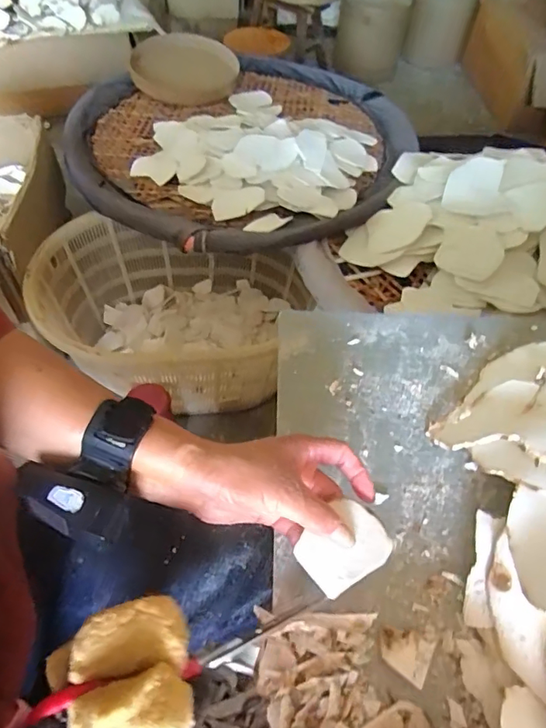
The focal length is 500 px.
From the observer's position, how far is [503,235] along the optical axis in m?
0.932

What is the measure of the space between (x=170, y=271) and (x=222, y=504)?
3.334 ft

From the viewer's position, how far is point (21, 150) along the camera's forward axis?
4.065 feet

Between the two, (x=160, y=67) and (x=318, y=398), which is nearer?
(x=318, y=398)

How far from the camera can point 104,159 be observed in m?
1.279

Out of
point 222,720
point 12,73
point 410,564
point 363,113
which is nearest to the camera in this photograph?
point 410,564

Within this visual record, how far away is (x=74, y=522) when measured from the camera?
30.3 cm

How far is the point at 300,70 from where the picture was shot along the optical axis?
1.645 meters

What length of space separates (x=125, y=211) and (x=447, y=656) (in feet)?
3.255

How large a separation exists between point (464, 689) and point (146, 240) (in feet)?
3.656

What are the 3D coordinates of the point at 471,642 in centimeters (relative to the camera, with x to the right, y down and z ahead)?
(14.0, 19.6, 35.4)

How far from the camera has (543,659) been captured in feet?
1.077

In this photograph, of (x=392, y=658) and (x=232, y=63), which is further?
(x=232, y=63)

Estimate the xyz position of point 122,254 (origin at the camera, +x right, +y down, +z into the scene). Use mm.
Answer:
(-359, -261, 1201)

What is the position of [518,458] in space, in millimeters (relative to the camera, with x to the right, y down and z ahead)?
(198, 76, 405)

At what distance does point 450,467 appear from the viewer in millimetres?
446

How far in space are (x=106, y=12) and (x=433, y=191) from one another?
1.617 meters

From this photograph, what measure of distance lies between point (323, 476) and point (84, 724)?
0.697ft

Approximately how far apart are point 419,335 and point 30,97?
6.068ft

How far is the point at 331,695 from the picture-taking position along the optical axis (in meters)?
0.328

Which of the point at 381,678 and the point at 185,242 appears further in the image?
the point at 185,242

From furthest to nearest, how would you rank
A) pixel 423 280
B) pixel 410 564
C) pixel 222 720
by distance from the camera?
pixel 423 280, pixel 222 720, pixel 410 564

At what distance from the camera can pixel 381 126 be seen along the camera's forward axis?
56.22 inches
